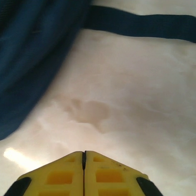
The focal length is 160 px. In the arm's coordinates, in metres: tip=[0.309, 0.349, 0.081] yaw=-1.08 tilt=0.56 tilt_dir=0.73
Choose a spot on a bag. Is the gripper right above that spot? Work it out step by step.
Bag: pixel (1, 59)
Going straight down, the gripper lands at: (94, 140)
Error right in the image ≈ -0.062 m
Error up in the image ≈ 0.066 m
Image right, in the arm's axes = (cos(yaw), sin(yaw)) = (cos(-1.08), sin(-1.08)) = (0.471, -0.882)
Image up, in the arm's axes = (-sin(yaw), cos(yaw)) = (0.882, 0.471)
Move = error right × image right + error up × image up = -0.062 × (0.471, -0.882) + 0.066 × (0.882, 0.471) = (0.029, 0.086) m
Goal = tip + move = (0.309, 0.349) + (0.029, 0.086) = (0.338, 0.435) m
Length of the move = √(0.029² + 0.086²) = 0.091 m
Lined up (within 0.02 m)? 0.091 ≥ 0.02, so no
